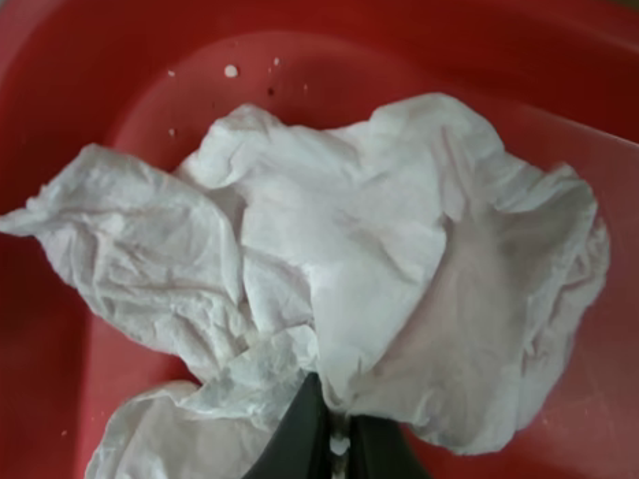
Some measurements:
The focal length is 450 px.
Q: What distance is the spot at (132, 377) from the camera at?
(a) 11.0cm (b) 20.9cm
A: a
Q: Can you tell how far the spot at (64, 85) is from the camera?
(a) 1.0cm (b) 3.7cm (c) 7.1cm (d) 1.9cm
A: c
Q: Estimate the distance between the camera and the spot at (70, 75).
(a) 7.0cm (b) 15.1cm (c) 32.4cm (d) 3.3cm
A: a
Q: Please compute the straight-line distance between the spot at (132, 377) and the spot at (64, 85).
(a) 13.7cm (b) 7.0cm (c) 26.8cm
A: b
